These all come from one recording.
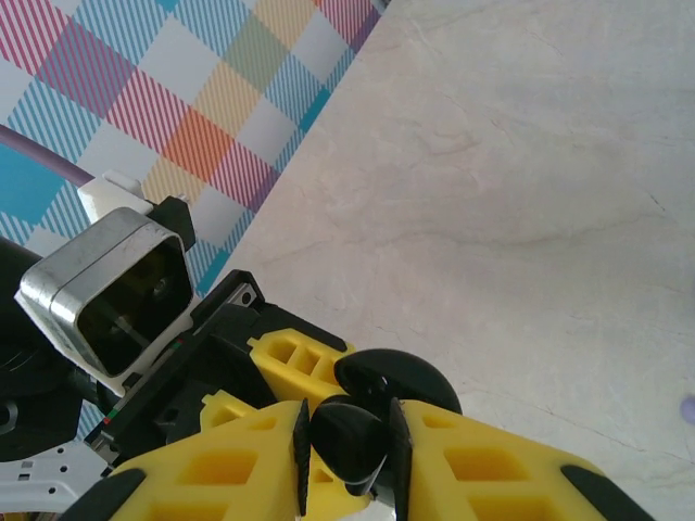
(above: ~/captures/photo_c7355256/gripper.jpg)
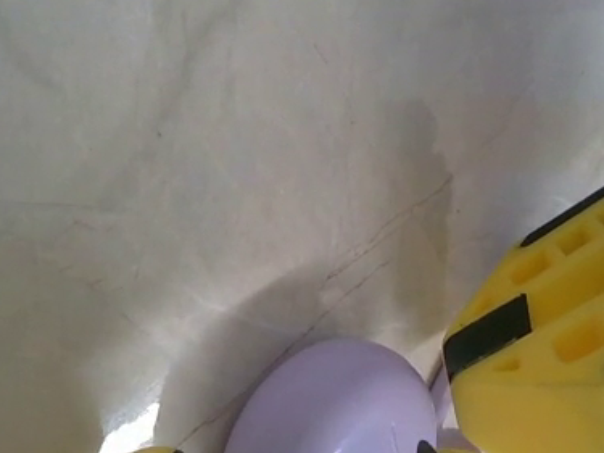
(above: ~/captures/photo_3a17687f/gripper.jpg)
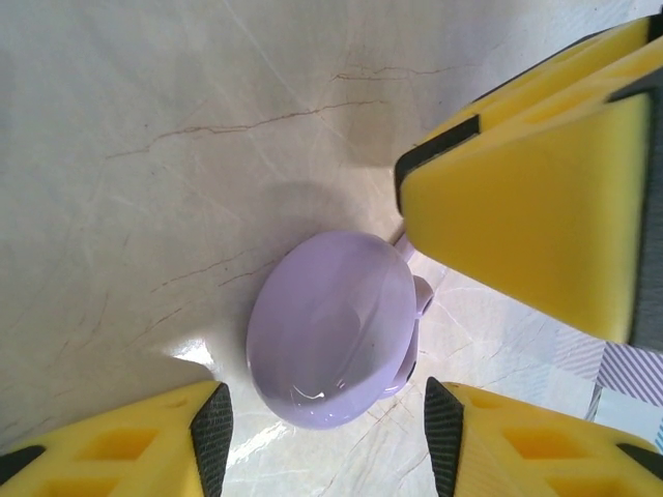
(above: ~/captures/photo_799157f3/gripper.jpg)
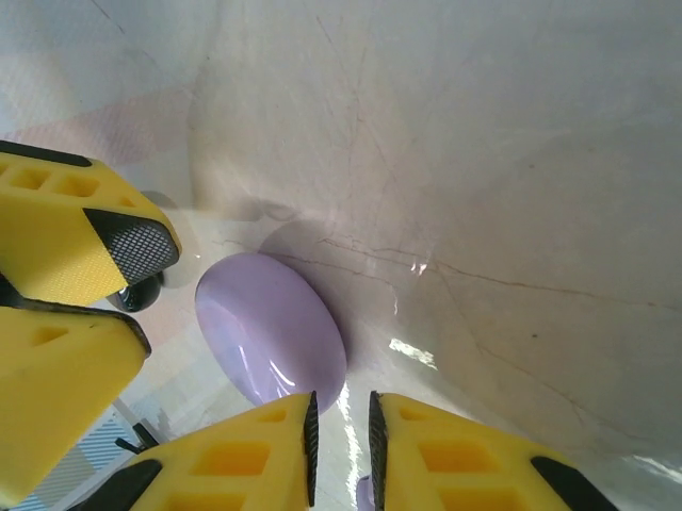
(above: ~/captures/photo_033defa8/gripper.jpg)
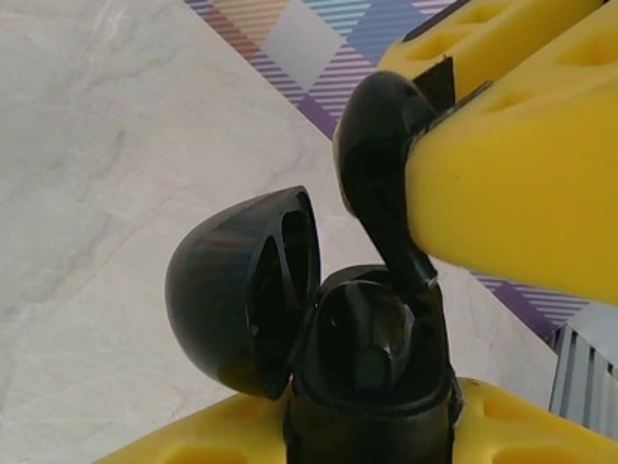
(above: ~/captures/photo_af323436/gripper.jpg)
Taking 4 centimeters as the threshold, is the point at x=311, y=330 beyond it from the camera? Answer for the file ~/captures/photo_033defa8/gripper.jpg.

yes

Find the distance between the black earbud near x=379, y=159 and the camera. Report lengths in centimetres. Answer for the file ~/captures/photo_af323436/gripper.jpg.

The distance from the camera to the black earbud near x=379, y=159 is 7.5 centimeters.

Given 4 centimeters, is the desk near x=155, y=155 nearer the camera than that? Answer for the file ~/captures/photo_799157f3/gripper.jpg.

no

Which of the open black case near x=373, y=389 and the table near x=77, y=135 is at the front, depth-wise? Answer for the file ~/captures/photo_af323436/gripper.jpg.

For the open black case near x=373, y=389 versus the table near x=77, y=135, closer to the camera is the open black case.

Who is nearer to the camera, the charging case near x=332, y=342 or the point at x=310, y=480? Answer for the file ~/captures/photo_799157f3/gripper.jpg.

The nearer to the camera, of the charging case near x=332, y=342 and the point at x=310, y=480, is the charging case near x=332, y=342.

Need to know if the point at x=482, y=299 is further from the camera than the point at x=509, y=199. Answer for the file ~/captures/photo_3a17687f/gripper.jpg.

no

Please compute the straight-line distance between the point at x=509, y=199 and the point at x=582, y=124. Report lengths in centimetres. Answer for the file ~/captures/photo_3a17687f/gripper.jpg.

The real-world distance between the point at x=509, y=199 and the point at x=582, y=124 is approximately 4.8 centimeters.

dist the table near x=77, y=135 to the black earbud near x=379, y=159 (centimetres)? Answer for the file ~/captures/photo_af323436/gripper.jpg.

The table near x=77, y=135 and the black earbud near x=379, y=159 sit about 44.6 centimeters from each other.

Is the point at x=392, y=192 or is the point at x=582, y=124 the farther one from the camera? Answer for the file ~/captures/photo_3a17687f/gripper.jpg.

Between the point at x=392, y=192 and the point at x=582, y=124, the one lying at greater depth is the point at x=582, y=124.

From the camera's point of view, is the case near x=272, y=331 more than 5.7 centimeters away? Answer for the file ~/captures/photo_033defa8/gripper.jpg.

yes

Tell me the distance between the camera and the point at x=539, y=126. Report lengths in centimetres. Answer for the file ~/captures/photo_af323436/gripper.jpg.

The distance between the lens and the point at x=539, y=126 is 6.1 centimeters.

